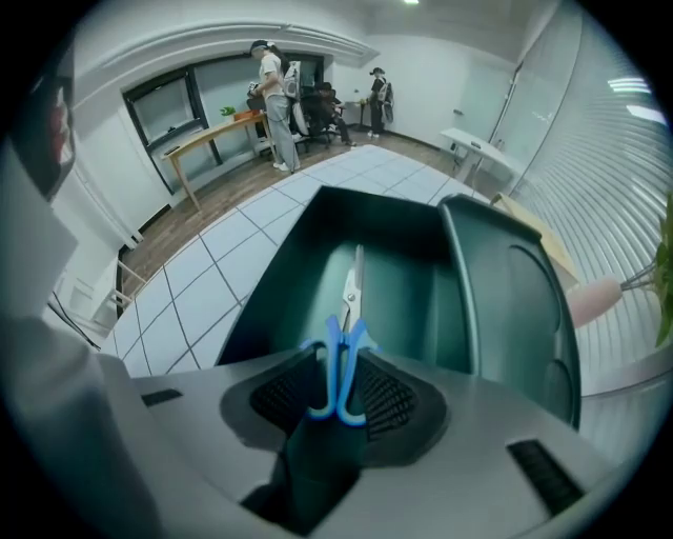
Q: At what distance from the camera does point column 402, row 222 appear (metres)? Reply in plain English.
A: About 0.160 m from the camera.
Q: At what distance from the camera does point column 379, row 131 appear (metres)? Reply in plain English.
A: About 2.999 m from the camera.
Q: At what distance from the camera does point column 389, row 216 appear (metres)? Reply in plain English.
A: About 0.158 m from the camera.
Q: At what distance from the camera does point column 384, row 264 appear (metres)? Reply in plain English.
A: About 0.172 m from the camera.
